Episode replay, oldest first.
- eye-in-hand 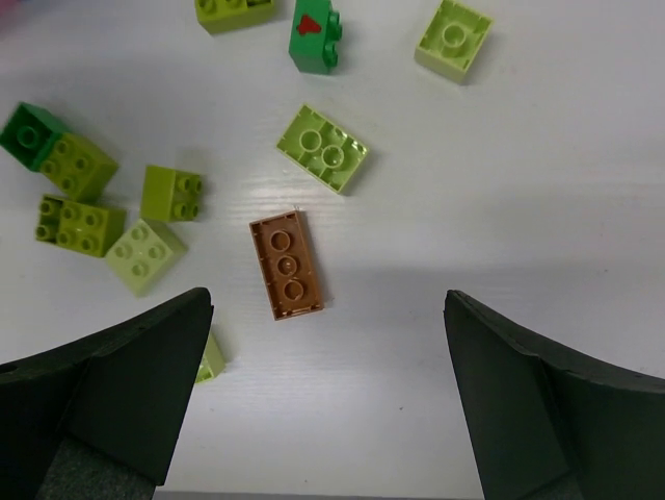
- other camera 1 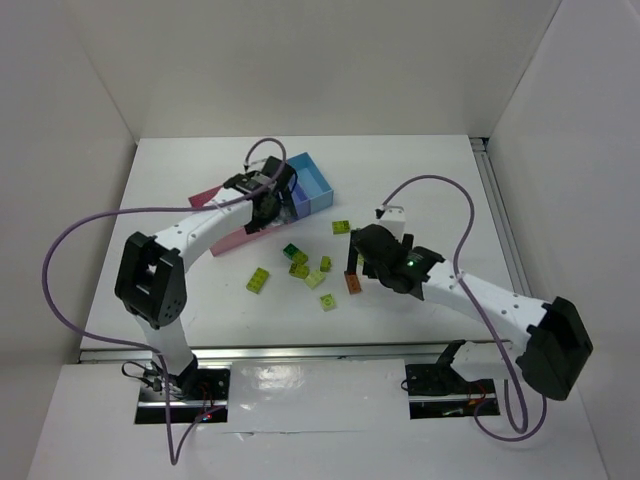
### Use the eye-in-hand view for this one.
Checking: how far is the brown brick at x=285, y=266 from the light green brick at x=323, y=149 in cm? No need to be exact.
8 centimeters

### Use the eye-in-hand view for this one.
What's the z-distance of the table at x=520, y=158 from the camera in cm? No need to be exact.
24 centimeters

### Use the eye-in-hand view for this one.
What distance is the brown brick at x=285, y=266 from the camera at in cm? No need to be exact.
26 centimeters

